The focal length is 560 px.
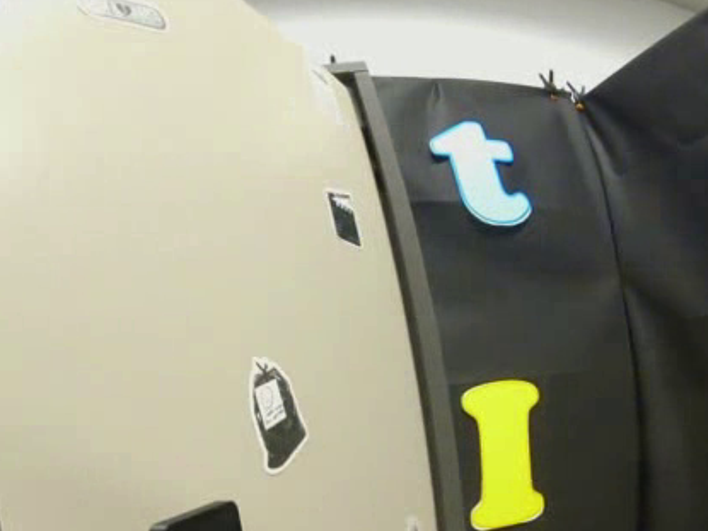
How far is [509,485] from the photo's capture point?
951mm

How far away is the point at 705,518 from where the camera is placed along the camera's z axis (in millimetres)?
843

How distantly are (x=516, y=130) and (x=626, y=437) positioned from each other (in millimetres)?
790

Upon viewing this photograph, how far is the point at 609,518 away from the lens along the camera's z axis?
0.969 m

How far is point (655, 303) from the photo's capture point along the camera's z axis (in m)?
1.057

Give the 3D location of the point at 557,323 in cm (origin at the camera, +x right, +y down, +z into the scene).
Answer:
(40.8, 11.3, 107.2)

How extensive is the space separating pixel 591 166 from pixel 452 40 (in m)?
0.488

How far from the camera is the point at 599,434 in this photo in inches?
40.09

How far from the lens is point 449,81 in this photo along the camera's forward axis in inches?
48.26

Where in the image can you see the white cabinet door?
(133, 332)

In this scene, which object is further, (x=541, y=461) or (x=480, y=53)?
(x=480, y=53)

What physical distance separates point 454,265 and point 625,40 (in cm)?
117.2

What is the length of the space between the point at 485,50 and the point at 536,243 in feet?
2.031

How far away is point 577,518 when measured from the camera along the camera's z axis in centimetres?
95.7

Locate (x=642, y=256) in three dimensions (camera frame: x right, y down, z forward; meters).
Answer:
(0.617, -0.059, 1.103)

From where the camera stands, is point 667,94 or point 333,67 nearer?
point 333,67

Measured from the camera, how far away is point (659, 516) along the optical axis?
37.01 inches

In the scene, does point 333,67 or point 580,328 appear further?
point 580,328
